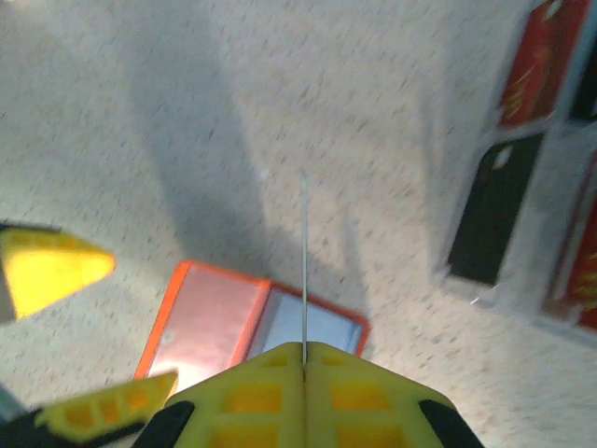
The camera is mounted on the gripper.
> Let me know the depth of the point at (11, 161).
0.382 m.
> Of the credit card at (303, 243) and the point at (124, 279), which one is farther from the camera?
The point at (124, 279).
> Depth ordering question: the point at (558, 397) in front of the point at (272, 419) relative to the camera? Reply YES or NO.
NO.
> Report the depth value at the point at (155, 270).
0.307 m.
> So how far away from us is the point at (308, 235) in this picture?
0.268 m.
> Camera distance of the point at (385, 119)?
0.261 m.
